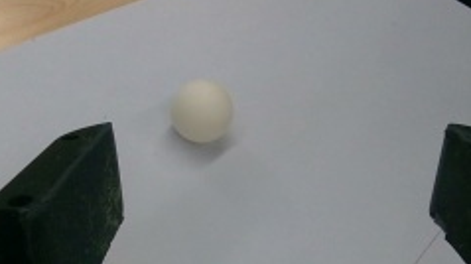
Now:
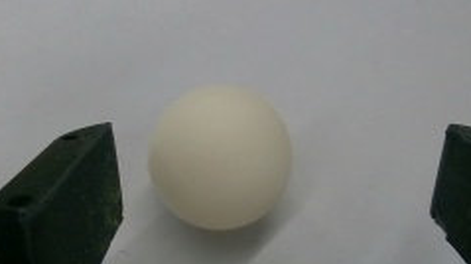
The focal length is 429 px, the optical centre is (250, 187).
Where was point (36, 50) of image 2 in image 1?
[110, 69]
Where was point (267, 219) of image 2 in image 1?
[223, 147]
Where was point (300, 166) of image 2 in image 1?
[241, 127]
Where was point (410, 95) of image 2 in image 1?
[300, 100]
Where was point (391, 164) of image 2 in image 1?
[286, 129]
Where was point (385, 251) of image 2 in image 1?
[279, 163]
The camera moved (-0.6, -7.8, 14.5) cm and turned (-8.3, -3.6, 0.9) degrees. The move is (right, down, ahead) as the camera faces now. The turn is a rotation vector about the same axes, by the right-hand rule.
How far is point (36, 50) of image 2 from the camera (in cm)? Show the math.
Match in image 1: (110, 69)
Lens distortion: small
With the camera's turn undone = (110, 69) rotated by (8.3, 3.6, -0.9) degrees = (131, 4)
Parallax in x = 131 − 36 = 95 px
Pixels from centre = 131 − 250 = -119 px
Depth = (focal length × move right − pixels from centre × move ahead) / parallax = (429 × (-0.6) − (-119) × 14.5) / 95 = (-257.4 − (-1725.5)) / 95 = 1468.1 / 95 = 15.5 cm
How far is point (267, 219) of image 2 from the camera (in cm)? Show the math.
Match in image 1: (223, 147)
Lens distortion: small
With the camera's turn undone = (223, 147) rotated by (8.3, 3.6, -0.9) degrees = (249, 83)
Parallax in y = 83 − 219 = -136 px
Pixels from centre = 83 − 187 = -104 px
Depth = (focal length × move down − pixels from centre × move ahead) / parallax = (429 × (-7.8) − (-104) × 14.5) / (-136) = (-3346.2 − (-1508)) / (-136) = -1838.2 / (-136) = 13.5 cm
